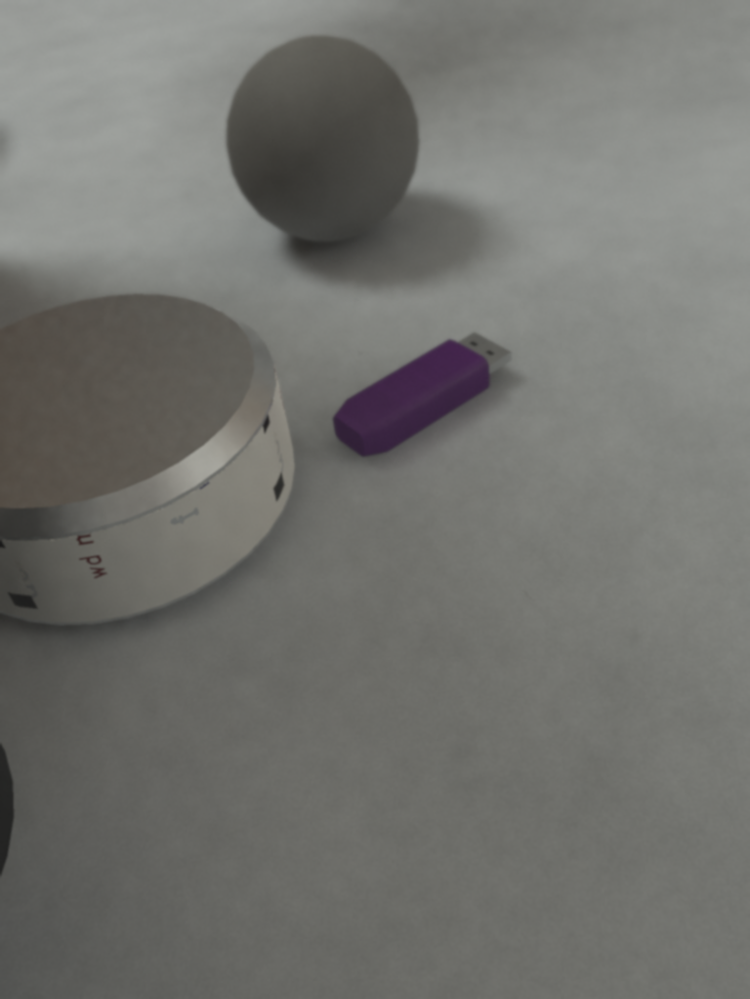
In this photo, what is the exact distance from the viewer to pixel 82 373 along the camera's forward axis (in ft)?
0.72

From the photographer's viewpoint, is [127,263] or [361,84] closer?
[361,84]

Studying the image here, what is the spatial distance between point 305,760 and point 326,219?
0.18m

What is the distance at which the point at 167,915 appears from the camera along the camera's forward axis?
0.533 feet

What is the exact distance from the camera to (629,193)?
326 mm

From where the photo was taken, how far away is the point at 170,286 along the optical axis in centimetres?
31.3

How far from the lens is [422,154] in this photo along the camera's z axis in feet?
1.19

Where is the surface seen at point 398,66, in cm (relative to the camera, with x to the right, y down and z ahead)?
(1.1, -19.3, 43.2)

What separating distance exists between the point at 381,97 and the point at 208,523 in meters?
0.15

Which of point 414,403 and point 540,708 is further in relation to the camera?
point 414,403

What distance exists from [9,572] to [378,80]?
180 mm

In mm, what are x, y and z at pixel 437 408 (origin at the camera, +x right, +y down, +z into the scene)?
(16, -23, 244)

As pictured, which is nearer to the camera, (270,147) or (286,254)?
(270,147)

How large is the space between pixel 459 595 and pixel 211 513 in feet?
0.18

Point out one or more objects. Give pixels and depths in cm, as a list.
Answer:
- plug (418, 394): 24.1 cm
- can (133, 456): 19.6 cm

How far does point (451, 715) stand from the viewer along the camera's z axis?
0.607 feet

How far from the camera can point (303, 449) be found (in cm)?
24.7

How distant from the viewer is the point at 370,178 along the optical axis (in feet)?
0.95
